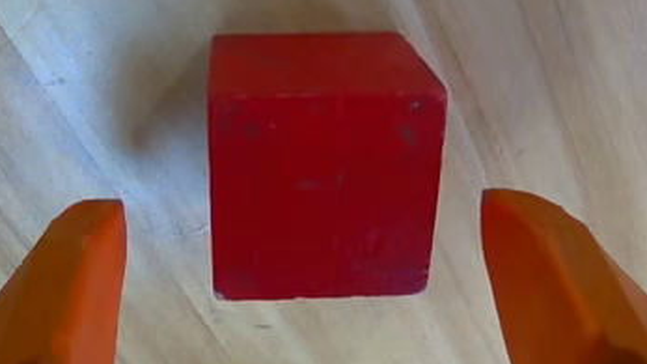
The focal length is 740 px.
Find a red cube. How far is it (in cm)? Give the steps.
Pixel: (321, 163)
Endpoints: (210, 168), (441, 163)
Apparent size = sqrt((441 - 210)**2 + (168 - 163)**2) = 231 px
True size ~ 3.9 cm
Distance = focal length * true size / apparent size = 740 * 3.9 / 231 = 12.5 cm
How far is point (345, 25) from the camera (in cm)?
15.5
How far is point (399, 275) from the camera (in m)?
0.134
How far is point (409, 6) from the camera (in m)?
0.154
